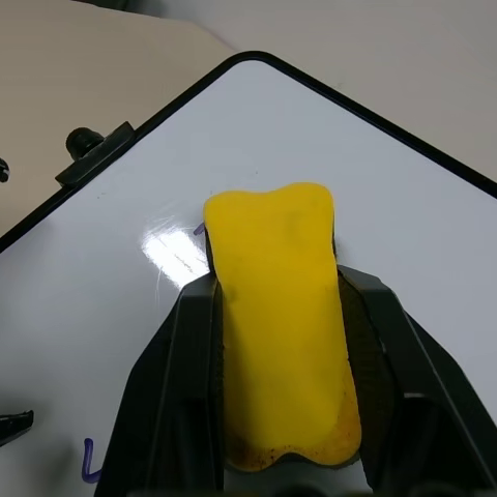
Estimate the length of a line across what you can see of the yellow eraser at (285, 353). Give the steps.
Actual size ≈ 6.2 cm
Opposite edges: (270, 191), (295, 453)
Size in the image = √((295 - 270)² + (453 - 191)²) = 263 px
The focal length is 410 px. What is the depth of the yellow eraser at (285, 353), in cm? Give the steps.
Distance from the camera = focal length · actual size / size in the image = 410 · 6.2 / 263 = 9.7 cm
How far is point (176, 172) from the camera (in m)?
0.14
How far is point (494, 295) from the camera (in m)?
0.11
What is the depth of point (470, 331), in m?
0.11
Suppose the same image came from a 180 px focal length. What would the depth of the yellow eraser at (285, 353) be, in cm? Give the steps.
Distance from the camera = focal length · actual size / size in the image = 180 · 6.2 / 263 = 4.2 cm
